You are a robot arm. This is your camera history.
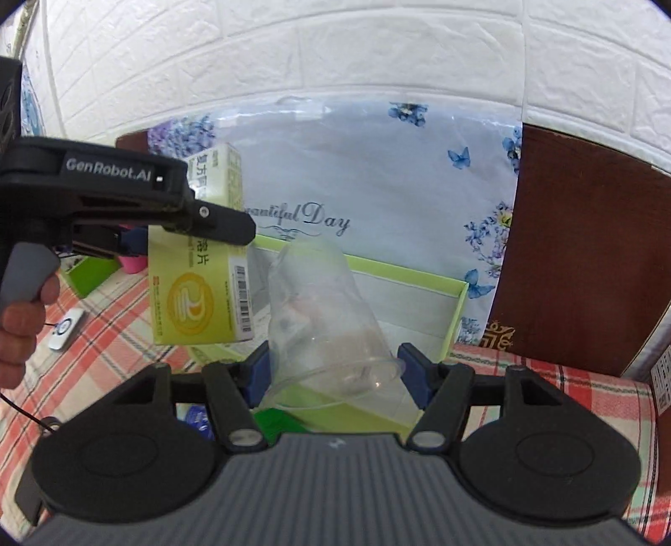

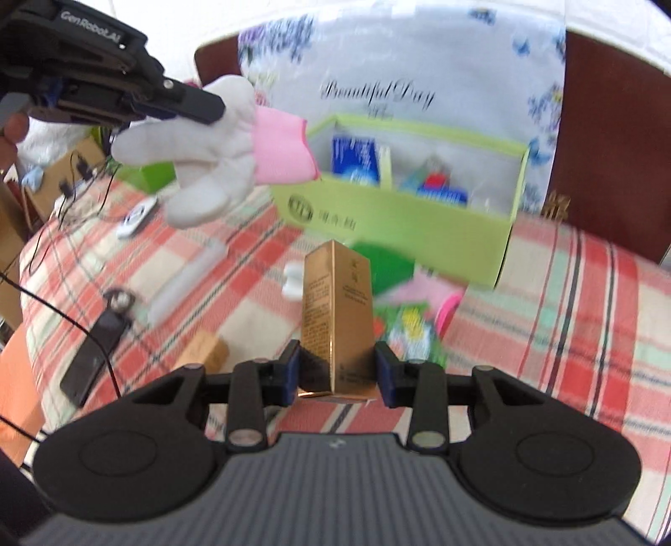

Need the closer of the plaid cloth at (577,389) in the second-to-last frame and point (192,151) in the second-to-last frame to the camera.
plaid cloth at (577,389) in the second-to-last frame
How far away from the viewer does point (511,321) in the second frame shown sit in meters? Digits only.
0.261
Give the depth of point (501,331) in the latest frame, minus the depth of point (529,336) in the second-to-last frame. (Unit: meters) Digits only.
-0.042
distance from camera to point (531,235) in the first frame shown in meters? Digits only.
0.236
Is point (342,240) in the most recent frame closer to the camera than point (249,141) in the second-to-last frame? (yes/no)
no
